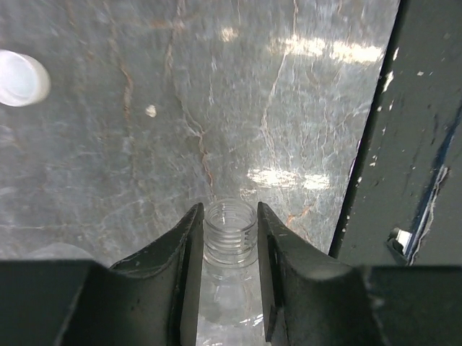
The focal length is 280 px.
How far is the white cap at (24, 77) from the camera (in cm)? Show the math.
Real size ≈ 2.9 cm
Endpoints: (24, 55), (24, 105)
Size in pixels = 105 - 55 = 50 px
Distance from the camera = focal length · real size / size in pixels = 280 · 2.9 / 50 = 16.2 cm
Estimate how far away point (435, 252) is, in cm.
23.8
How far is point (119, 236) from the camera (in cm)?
21.5
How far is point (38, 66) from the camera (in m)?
0.17
